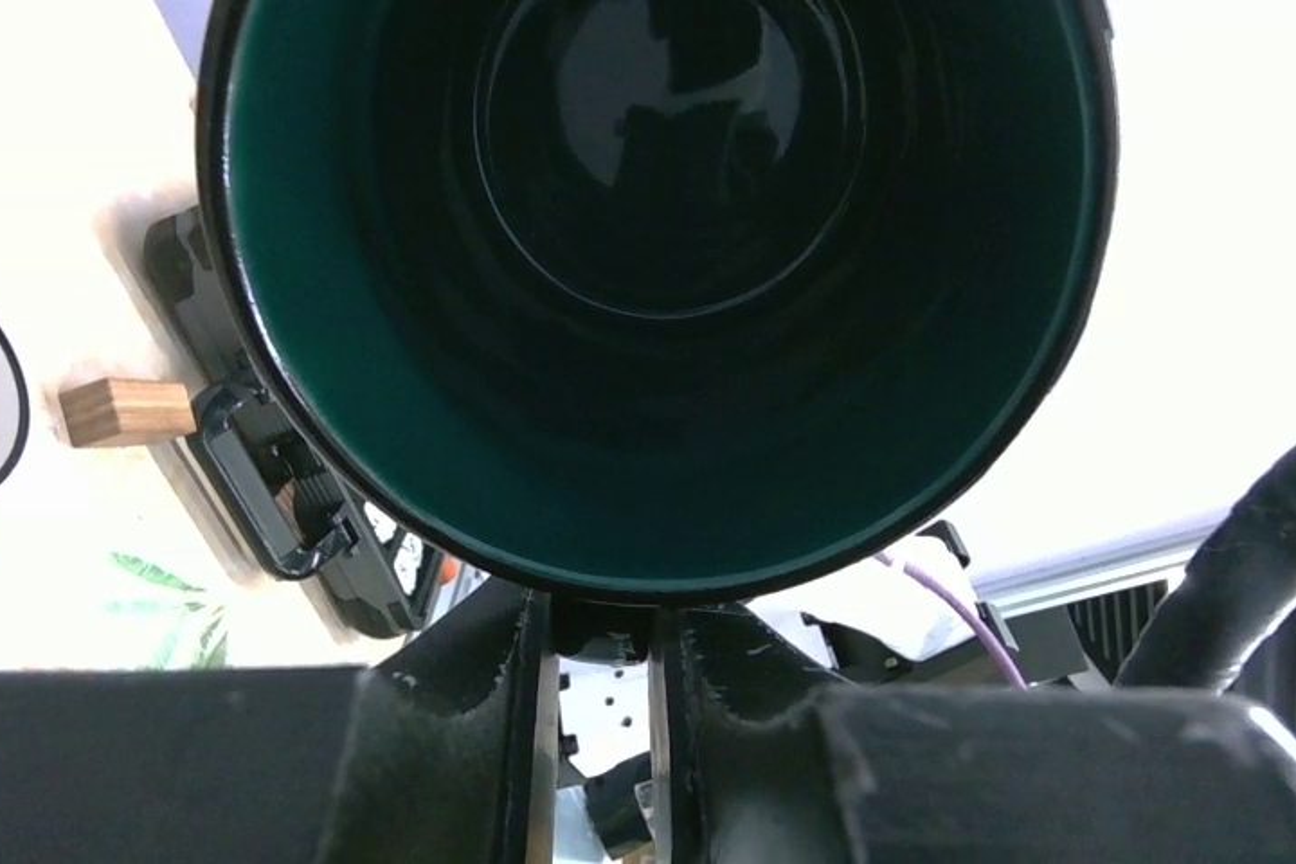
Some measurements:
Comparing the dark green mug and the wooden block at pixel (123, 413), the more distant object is the wooden block.
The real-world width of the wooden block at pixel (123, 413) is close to 3.4 cm.
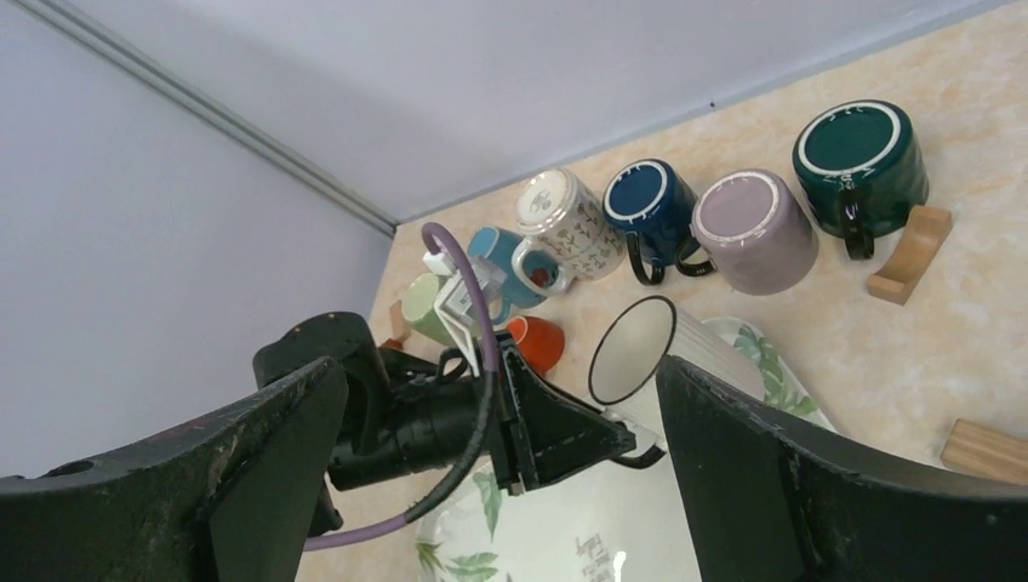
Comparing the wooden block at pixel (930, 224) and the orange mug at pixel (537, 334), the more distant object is the orange mug.
